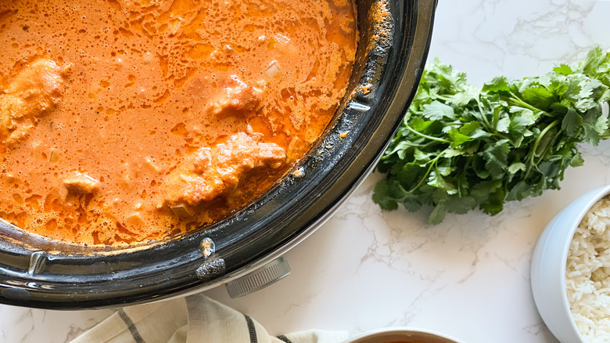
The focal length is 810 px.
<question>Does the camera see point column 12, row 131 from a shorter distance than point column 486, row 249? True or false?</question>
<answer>true</answer>
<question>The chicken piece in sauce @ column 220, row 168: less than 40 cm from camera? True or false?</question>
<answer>false</answer>
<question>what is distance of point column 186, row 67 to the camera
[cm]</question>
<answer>53.9</answer>
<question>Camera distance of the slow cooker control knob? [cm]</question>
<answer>56.4</answer>
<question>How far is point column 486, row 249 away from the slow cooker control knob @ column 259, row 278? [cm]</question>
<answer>18.6</answer>
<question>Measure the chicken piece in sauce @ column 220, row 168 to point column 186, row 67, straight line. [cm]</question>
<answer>7.6</answer>
